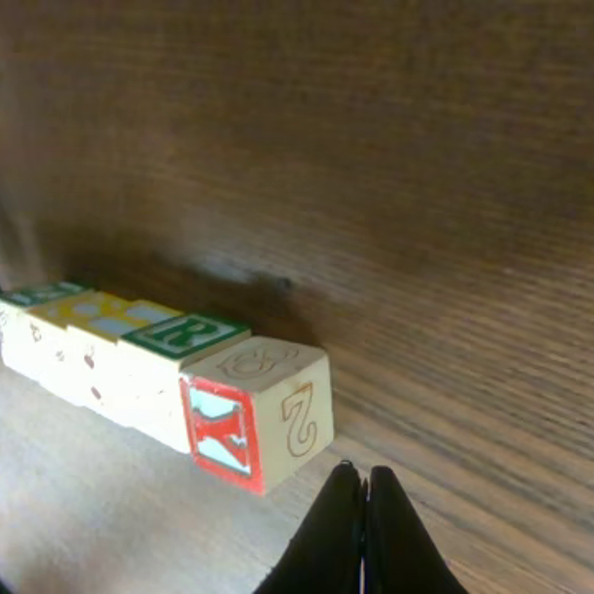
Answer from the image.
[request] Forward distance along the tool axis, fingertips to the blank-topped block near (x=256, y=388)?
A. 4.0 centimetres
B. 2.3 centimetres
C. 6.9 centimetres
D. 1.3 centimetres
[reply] A
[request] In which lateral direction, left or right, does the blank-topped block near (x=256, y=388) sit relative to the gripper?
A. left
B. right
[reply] A
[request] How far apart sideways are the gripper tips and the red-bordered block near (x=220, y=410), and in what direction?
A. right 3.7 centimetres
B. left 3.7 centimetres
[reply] B
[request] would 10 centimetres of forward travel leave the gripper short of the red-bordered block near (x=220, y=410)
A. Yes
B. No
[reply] B
